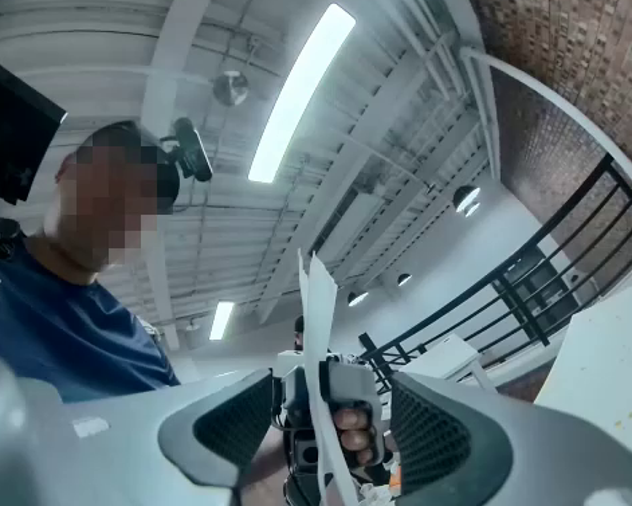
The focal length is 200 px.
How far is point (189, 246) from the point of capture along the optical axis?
213.0cm

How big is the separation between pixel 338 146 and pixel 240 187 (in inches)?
45.93

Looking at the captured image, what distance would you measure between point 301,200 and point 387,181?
1207 millimetres

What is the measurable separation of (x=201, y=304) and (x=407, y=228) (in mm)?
5065

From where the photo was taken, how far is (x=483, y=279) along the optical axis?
1479mm

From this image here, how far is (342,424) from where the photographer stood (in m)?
0.115

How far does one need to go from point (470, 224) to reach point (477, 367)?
5.945 meters

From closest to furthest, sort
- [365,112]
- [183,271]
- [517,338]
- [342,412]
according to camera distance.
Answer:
[342,412] → [365,112] → [183,271] → [517,338]

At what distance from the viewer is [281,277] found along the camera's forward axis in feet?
10.774

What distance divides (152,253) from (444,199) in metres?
5.704

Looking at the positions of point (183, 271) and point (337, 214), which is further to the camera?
point (337, 214)

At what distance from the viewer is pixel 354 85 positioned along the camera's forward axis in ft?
5.608

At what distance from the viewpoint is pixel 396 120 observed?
7.335ft

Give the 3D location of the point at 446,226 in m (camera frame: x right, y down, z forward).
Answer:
(3.978, -0.895, 5.538)

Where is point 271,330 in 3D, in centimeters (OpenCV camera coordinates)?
(-96.9, 165.4, 412.7)

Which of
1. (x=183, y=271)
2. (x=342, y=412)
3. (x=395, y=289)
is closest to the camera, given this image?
(x=342, y=412)

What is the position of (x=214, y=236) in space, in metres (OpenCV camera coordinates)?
(-1.169, -0.196, 2.231)

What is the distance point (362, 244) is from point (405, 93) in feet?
9.680

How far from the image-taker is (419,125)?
227.5 centimetres

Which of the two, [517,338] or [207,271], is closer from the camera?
[207,271]

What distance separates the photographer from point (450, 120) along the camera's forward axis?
8.413 ft

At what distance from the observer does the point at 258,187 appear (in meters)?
2.089
